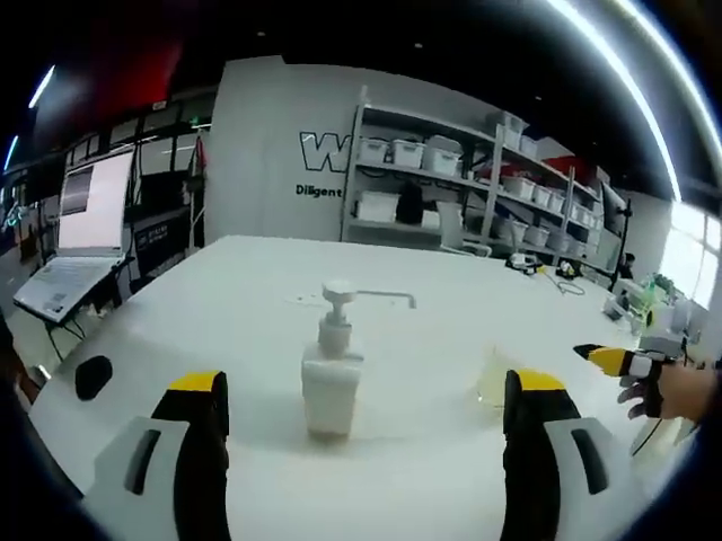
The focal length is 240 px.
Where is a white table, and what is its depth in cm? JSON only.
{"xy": [226, 327], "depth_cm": 41.7}
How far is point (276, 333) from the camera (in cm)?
43.7
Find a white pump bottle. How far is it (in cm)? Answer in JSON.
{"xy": [332, 378], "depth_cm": 21.3}
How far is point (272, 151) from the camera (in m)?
2.215
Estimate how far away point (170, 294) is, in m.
0.478
